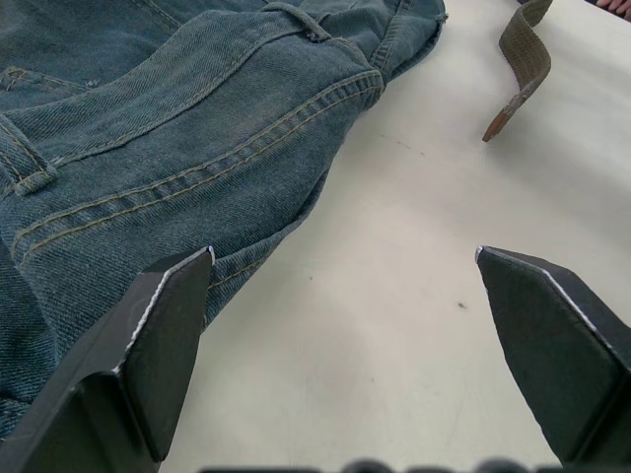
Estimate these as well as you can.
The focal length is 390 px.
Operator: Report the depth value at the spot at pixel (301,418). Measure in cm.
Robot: 12.4
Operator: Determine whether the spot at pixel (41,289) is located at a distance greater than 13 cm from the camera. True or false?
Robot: False
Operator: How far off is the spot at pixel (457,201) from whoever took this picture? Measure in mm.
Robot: 207
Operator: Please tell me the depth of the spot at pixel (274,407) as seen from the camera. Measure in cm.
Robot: 12.4
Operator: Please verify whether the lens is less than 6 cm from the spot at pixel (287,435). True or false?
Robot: False
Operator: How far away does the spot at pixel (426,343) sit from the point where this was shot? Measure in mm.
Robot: 151
